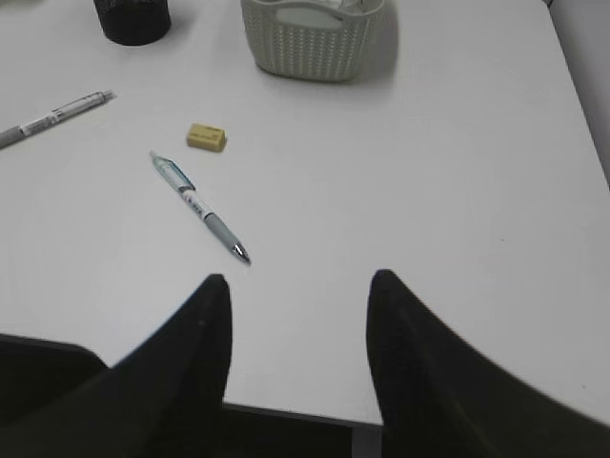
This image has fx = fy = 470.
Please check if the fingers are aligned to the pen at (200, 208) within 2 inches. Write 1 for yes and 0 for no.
0

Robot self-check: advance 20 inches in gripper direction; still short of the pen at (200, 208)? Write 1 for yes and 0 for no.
0

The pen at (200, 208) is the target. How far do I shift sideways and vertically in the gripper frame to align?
left: 3.2 inches and down: 3.4 inches

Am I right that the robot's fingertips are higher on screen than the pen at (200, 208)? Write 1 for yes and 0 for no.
0

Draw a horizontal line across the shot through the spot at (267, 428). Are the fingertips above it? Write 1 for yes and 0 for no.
1

